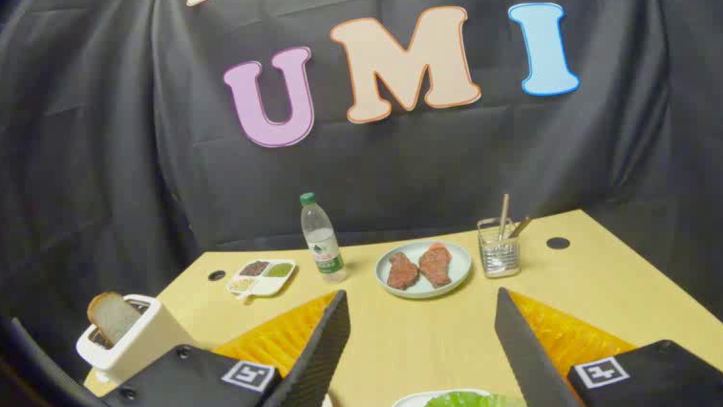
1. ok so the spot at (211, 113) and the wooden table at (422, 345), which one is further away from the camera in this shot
The spot at (211, 113).
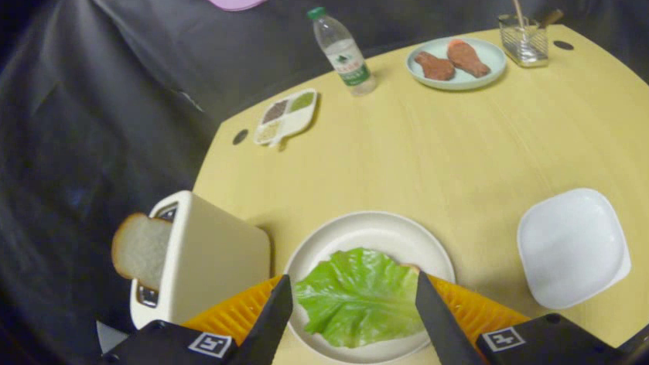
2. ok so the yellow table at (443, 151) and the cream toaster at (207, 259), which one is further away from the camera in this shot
The yellow table.
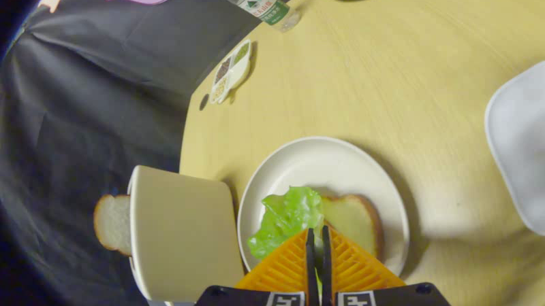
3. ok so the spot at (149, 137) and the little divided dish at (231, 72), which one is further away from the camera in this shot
The spot at (149, 137).
